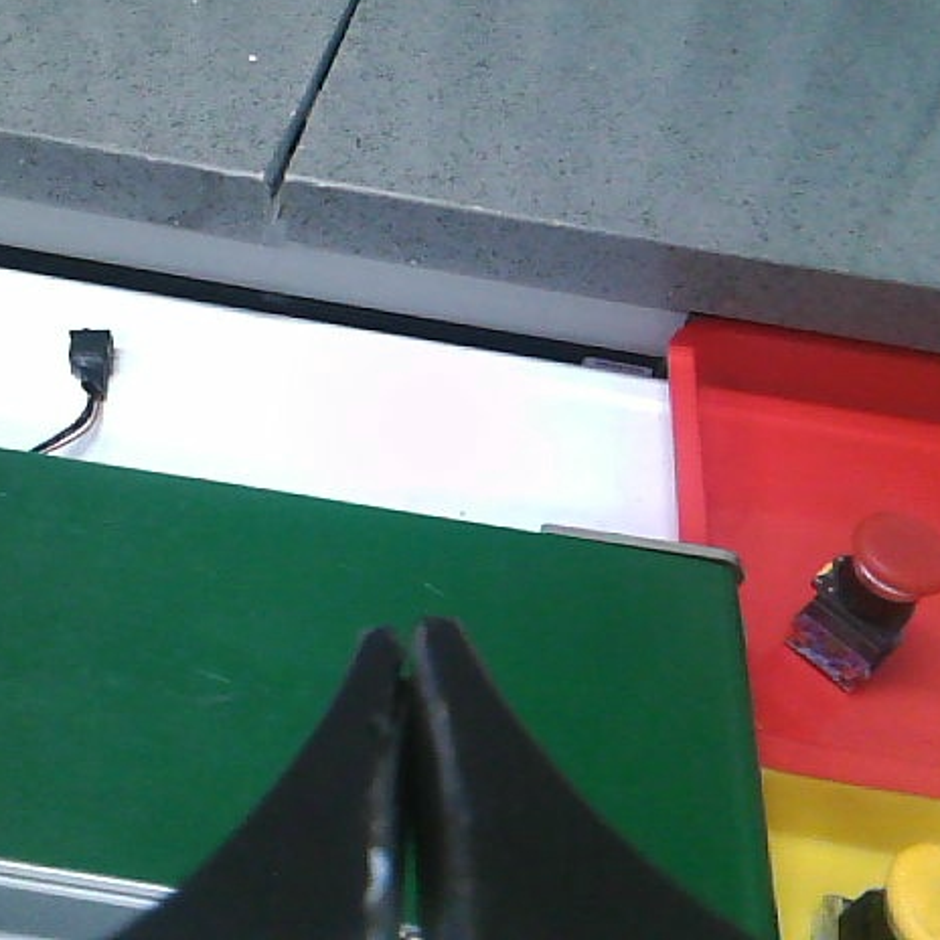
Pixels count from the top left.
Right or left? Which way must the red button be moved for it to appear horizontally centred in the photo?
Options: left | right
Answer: left
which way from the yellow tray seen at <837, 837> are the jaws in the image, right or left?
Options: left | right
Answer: left
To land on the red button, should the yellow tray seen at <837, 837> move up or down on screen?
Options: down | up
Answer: up
